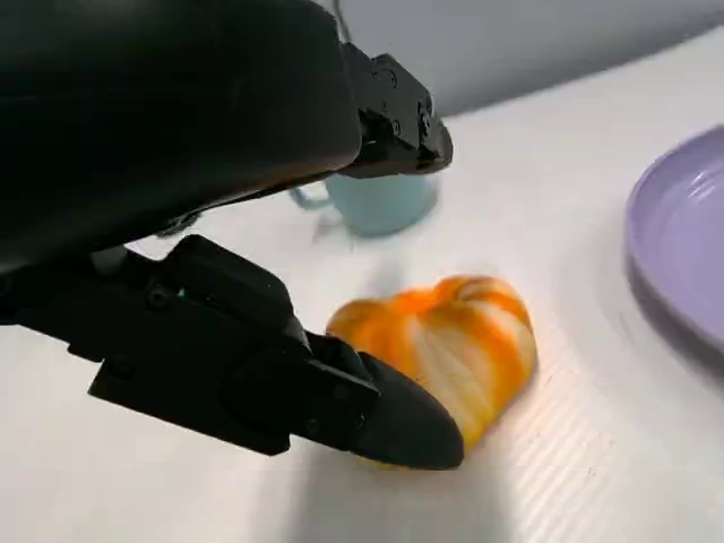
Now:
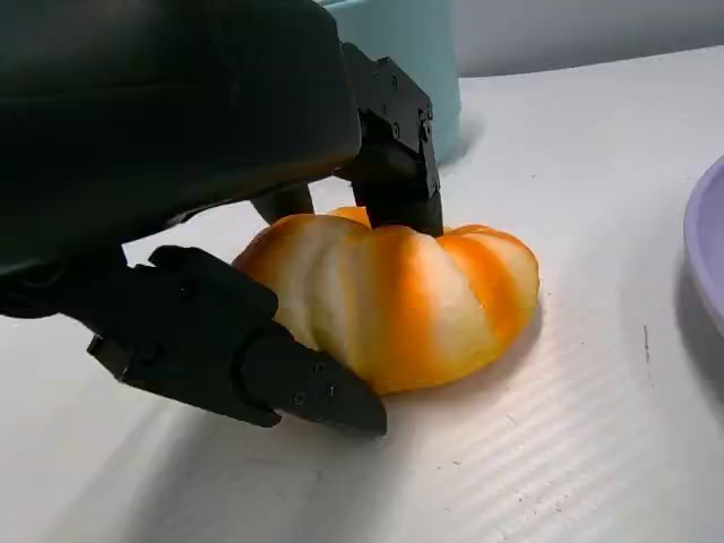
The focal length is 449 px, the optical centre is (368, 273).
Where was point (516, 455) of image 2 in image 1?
[571, 420]
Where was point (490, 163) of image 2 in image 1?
[462, 218]
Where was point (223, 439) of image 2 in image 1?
[364, 475]
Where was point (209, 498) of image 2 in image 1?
[378, 515]
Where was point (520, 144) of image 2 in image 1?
[478, 198]
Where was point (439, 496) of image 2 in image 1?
[536, 459]
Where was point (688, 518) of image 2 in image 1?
[677, 424]
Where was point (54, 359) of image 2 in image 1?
[167, 463]
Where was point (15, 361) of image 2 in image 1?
[126, 476]
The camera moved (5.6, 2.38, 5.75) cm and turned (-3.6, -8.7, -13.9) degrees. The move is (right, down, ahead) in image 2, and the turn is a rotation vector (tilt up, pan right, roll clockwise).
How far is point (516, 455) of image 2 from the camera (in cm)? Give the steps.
Same point in image 1: (571, 420)
Lens distortion: small
Without the rotation = (571, 420) rotated by (3.6, 8.7, 13.9) degrees = (611, 455)
Parallax in x = 611 − 516 = 95 px
Pixels from centre = 611 − 368 = 243 px
Depth = (focal length × move right − pixels from centre × move ahead) ÷ parallax = (449 × 5.6 − 243 × 5.75) ÷ 95 = (2514.4 − 1397.25) ÷ 95 = 1117.15 ÷ 95 = 11.8 cm
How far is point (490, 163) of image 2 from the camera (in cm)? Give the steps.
Same point in image 1: (462, 218)
Lens distortion: small
Without the rotation = (462, 218) rotated by (3.6, 8.7, 13.9) degrees = (551, 220)
Parallax in x = 551 − 490 = 61 px
Pixels from centre = 551 − 368 = 183 px
Depth = (focal length × move right − pixels from centre × move ahead) ÷ parallax = (449 × 5.6 − 183 × 5.75) ÷ 61 = (2514.4 − 1052.25) ÷ 61 = 1462.15 ÷ 61 = 24.0 cm
